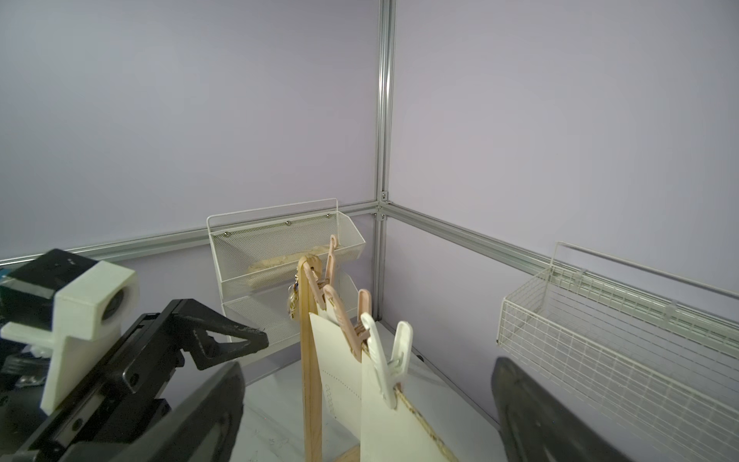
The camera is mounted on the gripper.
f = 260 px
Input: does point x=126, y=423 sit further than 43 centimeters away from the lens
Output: No
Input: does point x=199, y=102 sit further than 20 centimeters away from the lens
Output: Yes
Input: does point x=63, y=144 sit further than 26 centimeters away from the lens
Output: Yes
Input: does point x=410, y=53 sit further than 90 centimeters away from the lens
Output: No
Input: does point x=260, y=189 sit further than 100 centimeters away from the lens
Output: No
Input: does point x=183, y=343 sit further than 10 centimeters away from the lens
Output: Yes
